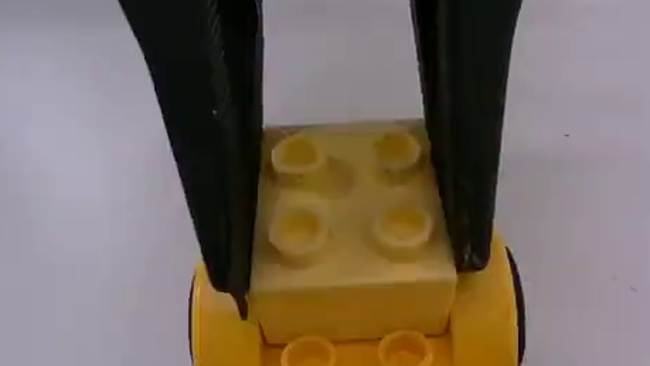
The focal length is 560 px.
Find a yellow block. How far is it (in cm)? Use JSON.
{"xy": [350, 254], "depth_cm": 9.1}
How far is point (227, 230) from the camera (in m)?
0.08
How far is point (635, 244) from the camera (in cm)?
14.1
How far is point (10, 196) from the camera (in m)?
0.16
